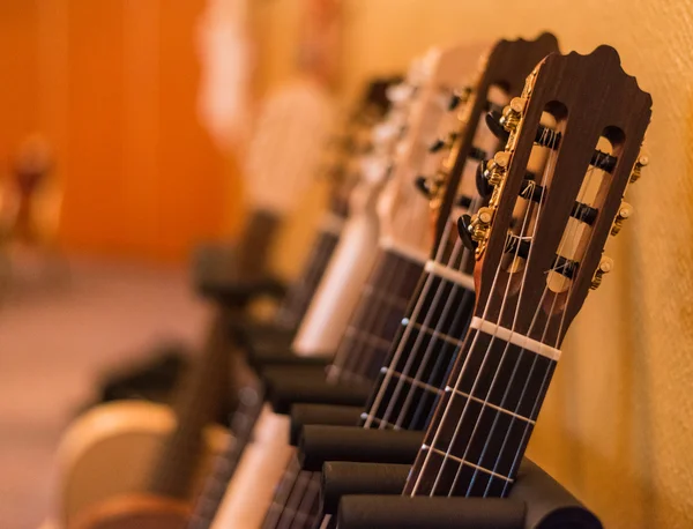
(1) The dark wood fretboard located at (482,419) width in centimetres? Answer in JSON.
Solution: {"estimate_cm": 5.2}
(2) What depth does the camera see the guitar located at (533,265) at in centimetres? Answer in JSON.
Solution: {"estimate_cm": 74.4}
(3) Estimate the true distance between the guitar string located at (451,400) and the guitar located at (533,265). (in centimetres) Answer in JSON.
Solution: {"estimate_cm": 8.5}
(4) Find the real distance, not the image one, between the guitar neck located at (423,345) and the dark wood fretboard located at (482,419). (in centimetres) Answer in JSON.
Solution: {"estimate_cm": 10.0}
